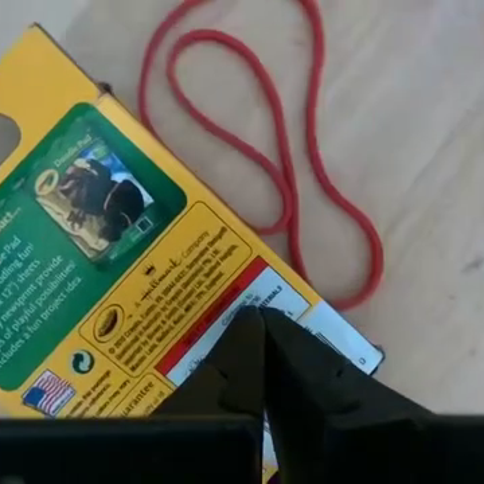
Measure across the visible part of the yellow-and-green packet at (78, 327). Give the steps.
Physical size ≈ 6.6 cm
Edges: (5, 405), (209, 191)
Size in pixels = √((209 - 5)² + (405 - 191)²) = 296 px
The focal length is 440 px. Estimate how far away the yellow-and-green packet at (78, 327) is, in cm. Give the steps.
Distance from the camera = focal length × physical size / size in pixels = 440 × 6.6 / 296 = 9.8 cm
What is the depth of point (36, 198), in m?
0.091
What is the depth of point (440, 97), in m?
0.100
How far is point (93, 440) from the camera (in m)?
0.034
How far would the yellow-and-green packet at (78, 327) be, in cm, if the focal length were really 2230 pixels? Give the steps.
Distance from the camera = focal length × physical size / size in pixels = 2230 × 6.6 / 296 = 49.7 cm
